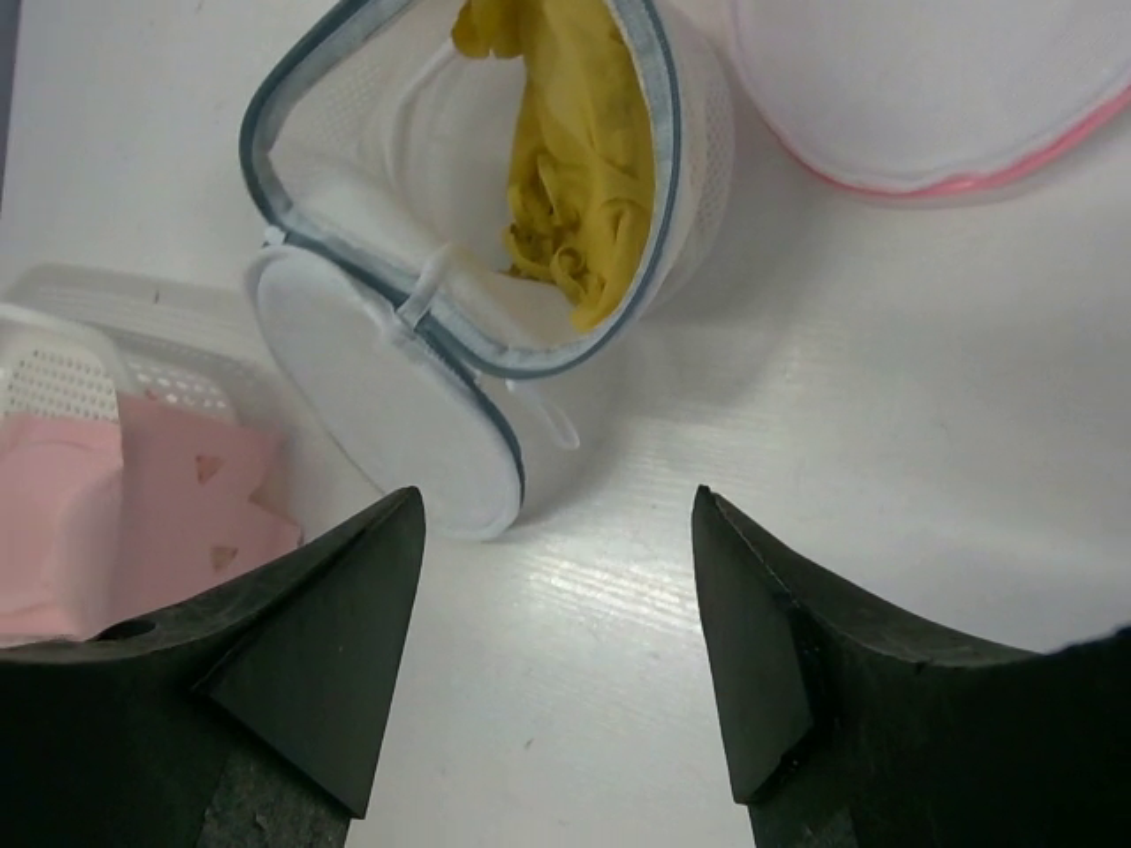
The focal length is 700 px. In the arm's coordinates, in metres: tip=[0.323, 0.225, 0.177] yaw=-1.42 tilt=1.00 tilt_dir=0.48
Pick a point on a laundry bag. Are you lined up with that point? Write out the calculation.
Laundry bag: pixel (382, 317)
Spot straight below the gripper: (745, 478)
Gap right in the image: about -0.102 m
Gap up in the image: about 0.060 m
Image right, in the arm's axes = (cos(yaw), sin(yaw)) = (cos(-1.42), sin(-1.42)) = (0.150, -0.989)
Image up, in the arm's axes = (-sin(yaw), cos(yaw)) = (0.989, 0.150)
Move = gap right * image right + gap up * image up = -0.102 * (0.150, -0.989) + 0.060 * (0.989, 0.150) = (0.044, 0.110) m
Goal = tip + move = (0.323, 0.225) + (0.044, 0.110) = (0.367, 0.335) m
Distance to move = sqrt(0.044^2 + 0.110^2) = 0.118 m
Lined up (within 0.02 m)? 0.118 >= 0.02, so no
